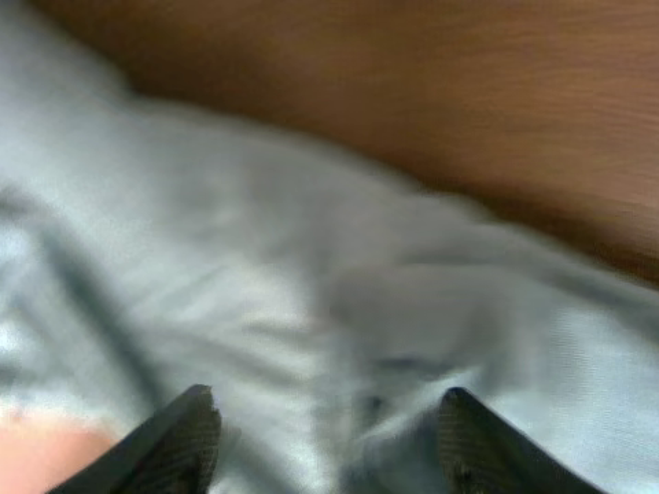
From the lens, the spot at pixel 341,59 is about 126mm away.
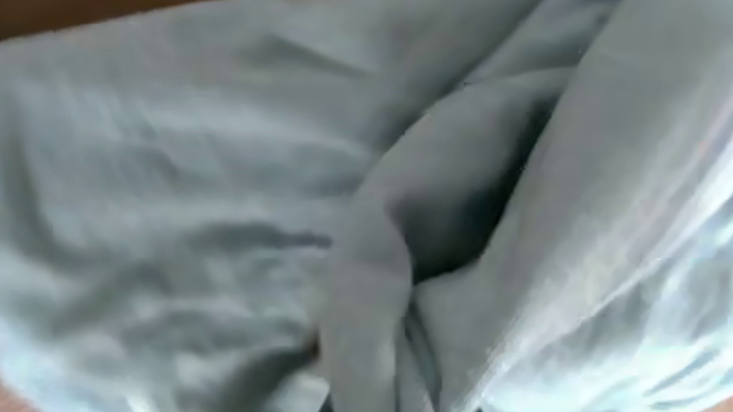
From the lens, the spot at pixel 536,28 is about 127mm away.
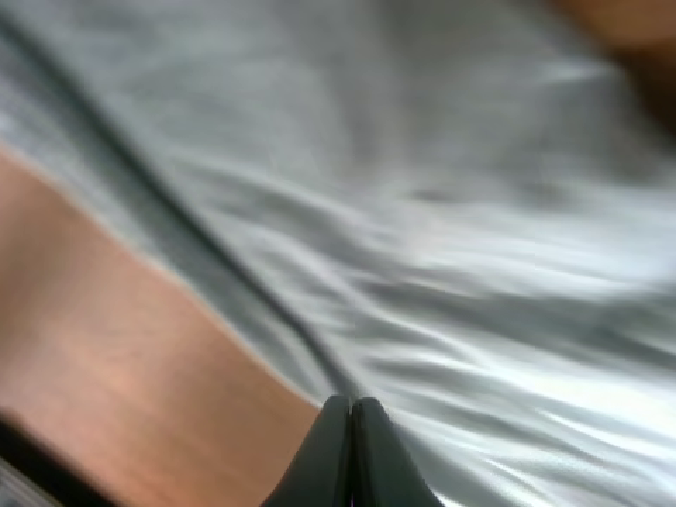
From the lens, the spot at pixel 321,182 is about 134mm away.
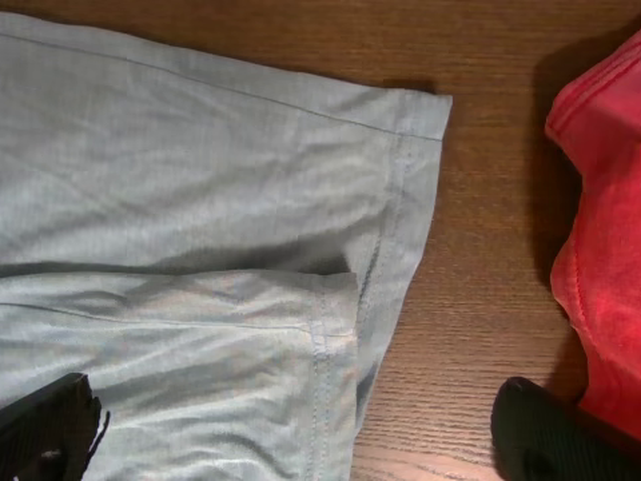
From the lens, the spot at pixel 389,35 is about 202mm away.
